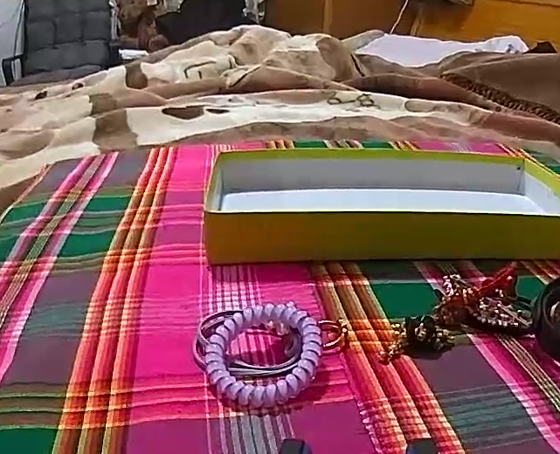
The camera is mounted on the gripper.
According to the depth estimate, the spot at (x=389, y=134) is 35.0 in from the camera.
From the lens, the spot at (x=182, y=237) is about 14.5 in away.
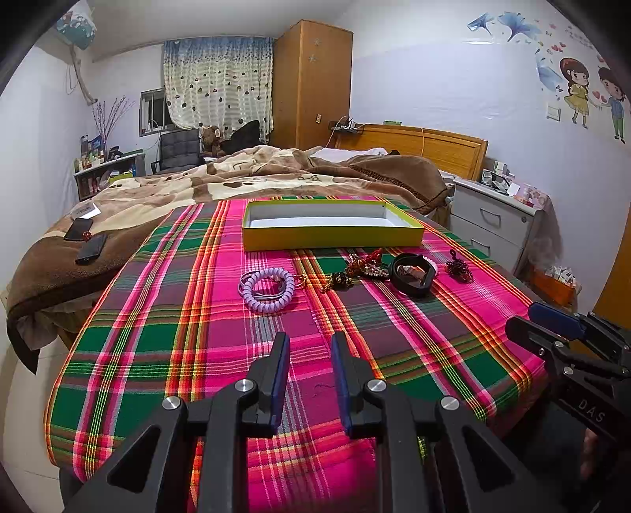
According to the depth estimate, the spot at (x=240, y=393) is 2.8 in from the camera.
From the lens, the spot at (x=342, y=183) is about 42.8 in away.
